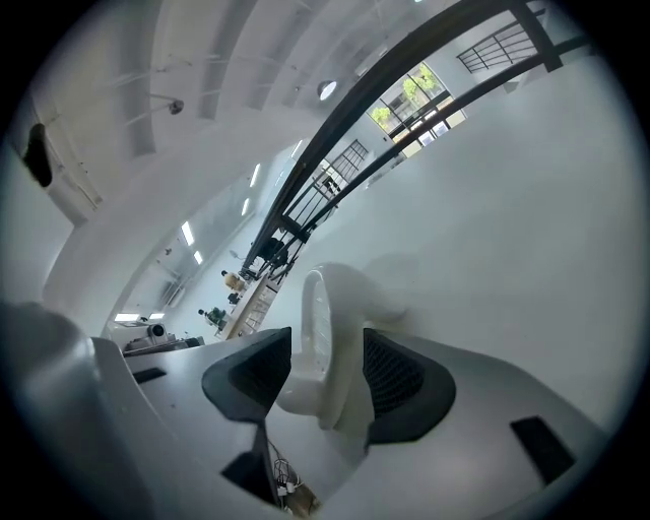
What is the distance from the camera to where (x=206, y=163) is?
7.010 ft

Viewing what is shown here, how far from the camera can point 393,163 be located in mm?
5307

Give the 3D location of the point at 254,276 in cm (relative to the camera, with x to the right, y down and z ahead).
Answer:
(-102.6, 26.1, 210.5)

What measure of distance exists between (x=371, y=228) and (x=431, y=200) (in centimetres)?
12.7

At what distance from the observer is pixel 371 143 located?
589.1cm

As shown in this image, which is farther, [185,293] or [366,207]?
[185,293]

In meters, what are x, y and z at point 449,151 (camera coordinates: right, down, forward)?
(0.256, -0.221, 0.227)

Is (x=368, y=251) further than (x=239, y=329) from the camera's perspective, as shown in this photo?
No

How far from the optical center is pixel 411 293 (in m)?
0.148

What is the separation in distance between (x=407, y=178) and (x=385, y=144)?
25.108 feet

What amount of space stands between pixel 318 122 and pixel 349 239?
6623mm

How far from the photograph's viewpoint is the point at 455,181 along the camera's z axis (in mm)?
180

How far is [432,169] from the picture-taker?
0.246m

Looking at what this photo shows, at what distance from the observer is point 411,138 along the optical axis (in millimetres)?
394

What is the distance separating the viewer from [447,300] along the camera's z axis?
0.114m

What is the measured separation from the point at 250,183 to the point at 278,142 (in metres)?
2.461

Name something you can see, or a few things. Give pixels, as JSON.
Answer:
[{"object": "cup", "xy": [329, 334]}]
